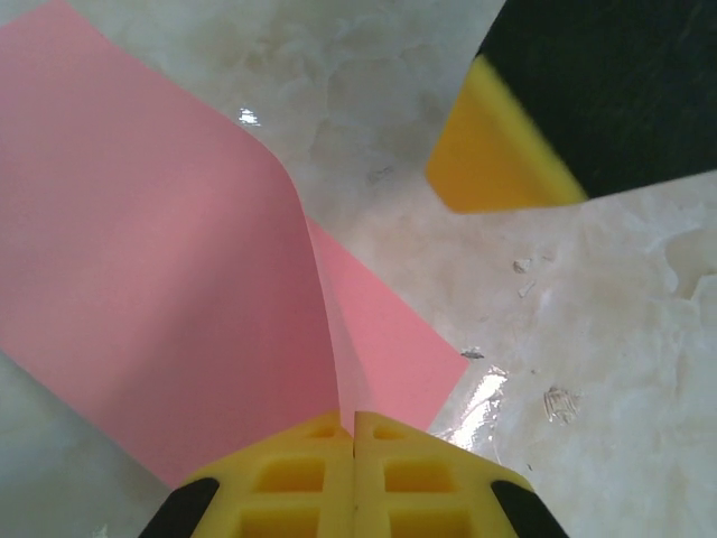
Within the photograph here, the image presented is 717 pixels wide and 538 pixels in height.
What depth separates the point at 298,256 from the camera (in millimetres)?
159

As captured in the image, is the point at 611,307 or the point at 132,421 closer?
the point at 132,421

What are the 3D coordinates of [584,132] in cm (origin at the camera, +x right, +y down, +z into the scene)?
(4.0, -2.4, 7.5)

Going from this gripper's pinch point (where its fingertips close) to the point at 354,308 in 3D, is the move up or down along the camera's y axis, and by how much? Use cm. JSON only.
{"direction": "up", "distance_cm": 2.1}

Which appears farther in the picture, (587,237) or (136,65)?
(587,237)

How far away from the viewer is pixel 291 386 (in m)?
0.145

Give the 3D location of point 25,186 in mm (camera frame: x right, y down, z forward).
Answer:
(-104, -27, 139)

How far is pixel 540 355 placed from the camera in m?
0.175

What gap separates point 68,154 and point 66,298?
0.050m

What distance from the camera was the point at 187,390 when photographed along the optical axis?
13.6 cm

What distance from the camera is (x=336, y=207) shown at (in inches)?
6.64

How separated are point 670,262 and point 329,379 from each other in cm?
17.9

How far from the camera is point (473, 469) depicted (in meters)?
0.068

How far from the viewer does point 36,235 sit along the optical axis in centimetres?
13.6

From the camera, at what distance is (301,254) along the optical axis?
0.159 meters

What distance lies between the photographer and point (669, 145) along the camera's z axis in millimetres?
71

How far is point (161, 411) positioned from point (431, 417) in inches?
3.51

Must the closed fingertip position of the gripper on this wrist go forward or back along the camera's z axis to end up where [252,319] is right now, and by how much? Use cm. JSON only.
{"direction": "forward", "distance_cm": 5.4}

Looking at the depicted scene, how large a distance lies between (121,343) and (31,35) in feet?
0.378

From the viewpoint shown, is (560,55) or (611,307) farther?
(611,307)

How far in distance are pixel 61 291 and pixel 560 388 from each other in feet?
0.593

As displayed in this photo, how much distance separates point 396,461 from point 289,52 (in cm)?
17.0

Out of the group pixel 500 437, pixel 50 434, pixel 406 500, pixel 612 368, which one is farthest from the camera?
pixel 612 368

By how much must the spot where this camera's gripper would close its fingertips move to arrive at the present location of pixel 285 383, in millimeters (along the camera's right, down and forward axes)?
(-22, 2, 51)

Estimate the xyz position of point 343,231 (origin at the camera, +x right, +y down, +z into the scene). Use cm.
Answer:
(-0.3, -1.6, 16.7)

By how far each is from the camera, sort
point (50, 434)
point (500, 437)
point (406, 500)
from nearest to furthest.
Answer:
point (406, 500) < point (50, 434) < point (500, 437)

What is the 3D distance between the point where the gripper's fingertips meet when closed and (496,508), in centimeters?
4.1
